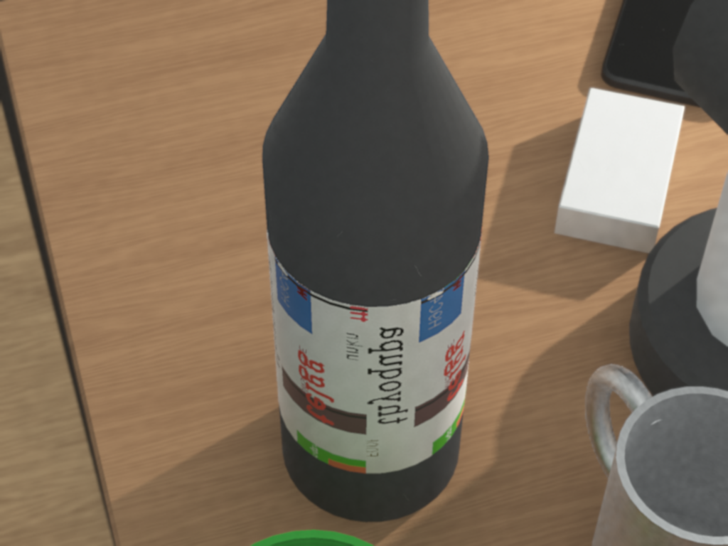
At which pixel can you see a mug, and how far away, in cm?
(660, 463), 62.0 cm

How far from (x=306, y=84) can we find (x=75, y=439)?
52.00 inches

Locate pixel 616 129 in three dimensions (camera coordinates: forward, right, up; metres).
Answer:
(0.760, 0.121, 0.069)

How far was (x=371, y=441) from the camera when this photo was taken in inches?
23.74

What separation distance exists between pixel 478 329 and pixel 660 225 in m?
0.108

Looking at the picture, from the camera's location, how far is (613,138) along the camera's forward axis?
0.757 meters

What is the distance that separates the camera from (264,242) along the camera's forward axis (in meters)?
0.743

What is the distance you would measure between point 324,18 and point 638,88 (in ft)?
0.554

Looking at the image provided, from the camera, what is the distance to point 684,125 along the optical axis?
0.790m

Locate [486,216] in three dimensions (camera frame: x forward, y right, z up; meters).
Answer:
(0.754, 0.058, 0.027)

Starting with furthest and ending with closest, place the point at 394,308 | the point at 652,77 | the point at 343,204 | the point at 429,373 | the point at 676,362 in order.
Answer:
1. the point at 652,77
2. the point at 676,362
3. the point at 429,373
4. the point at 394,308
5. the point at 343,204

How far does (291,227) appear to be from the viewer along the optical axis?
520mm

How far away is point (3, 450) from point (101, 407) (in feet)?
3.642

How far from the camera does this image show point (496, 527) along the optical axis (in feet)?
2.139

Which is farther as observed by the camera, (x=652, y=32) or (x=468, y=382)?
(x=652, y=32)

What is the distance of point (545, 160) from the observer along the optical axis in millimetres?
775

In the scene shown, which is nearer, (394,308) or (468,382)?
(394,308)

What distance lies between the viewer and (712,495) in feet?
2.072
